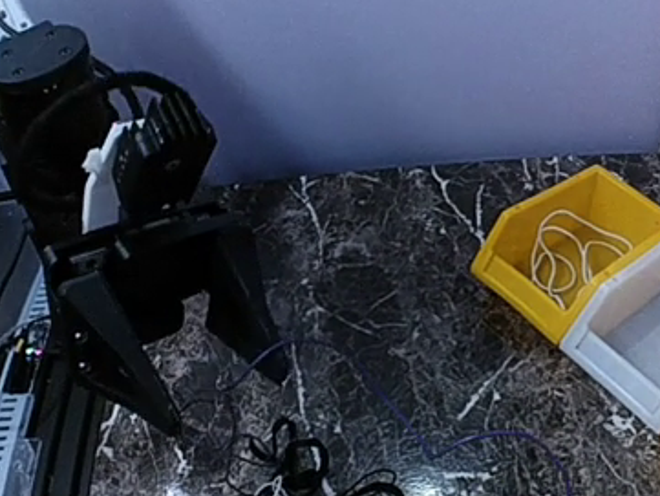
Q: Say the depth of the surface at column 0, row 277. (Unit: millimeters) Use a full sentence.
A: Measured from the camera, the surface at column 0, row 277 is 699mm away.
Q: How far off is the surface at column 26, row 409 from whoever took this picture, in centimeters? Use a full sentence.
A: Seen from the camera, the surface at column 26, row 409 lies at a depth of 55.1cm.
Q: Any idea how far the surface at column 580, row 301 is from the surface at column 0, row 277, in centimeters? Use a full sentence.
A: The distance of the surface at column 580, row 301 from the surface at column 0, row 277 is about 64.7cm.
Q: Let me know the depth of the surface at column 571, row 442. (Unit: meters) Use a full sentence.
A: The camera is separated from the surface at column 571, row 442 by 0.473m.
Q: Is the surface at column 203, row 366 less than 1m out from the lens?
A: yep
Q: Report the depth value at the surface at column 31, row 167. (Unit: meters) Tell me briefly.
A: The surface at column 31, row 167 sits 0.320m from the camera.
